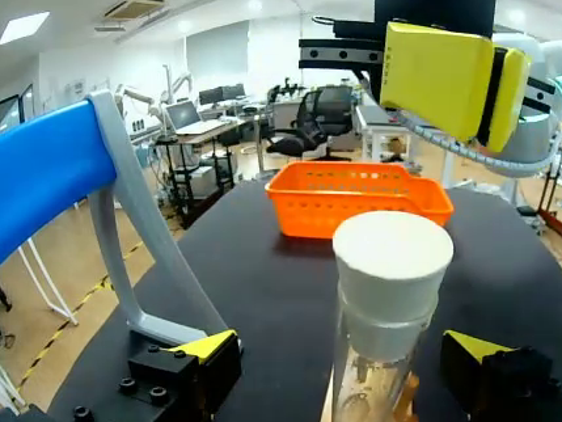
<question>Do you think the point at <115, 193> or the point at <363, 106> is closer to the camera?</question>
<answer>The point at <115, 193>.</answer>
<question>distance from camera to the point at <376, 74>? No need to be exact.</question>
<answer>About 127 millimetres.</answer>
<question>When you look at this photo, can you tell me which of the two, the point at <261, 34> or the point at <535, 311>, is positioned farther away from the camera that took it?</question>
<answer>The point at <261, 34>.</answer>
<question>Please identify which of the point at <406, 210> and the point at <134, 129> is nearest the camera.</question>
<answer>The point at <406, 210>.</answer>
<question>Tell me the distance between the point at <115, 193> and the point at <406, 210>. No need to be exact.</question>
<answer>About 358 millimetres.</answer>
